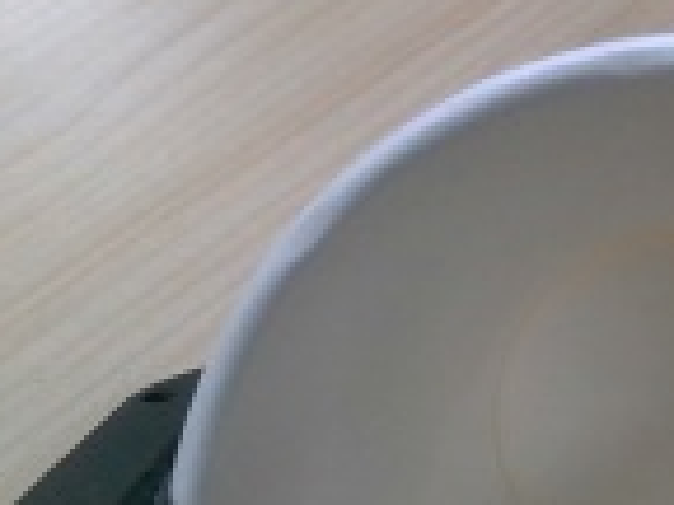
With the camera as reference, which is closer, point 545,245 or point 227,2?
point 545,245

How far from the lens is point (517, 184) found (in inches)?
3.19

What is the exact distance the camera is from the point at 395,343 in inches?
3.41

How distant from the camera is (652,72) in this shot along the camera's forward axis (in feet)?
0.224

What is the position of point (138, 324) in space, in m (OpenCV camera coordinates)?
(-0.042, 0.017, 0.235)

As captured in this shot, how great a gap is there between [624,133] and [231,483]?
4.0 centimetres

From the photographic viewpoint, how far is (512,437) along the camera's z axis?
0.102 m

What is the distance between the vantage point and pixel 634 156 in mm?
79

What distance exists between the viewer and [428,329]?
0.291 ft

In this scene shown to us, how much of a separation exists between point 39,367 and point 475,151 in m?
0.176

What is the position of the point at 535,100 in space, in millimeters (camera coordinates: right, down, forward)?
(14, -11, 70)

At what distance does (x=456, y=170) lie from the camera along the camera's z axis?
76 mm

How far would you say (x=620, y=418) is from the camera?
9.9 cm

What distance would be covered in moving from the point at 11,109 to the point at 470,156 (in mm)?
221

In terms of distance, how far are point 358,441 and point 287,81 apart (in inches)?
7.79

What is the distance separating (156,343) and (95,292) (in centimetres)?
2.0

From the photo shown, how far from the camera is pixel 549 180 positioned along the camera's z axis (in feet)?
0.268

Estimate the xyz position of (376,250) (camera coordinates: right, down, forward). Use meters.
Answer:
(0.003, 0.000, 0.079)

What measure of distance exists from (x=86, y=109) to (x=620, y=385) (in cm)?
20.3
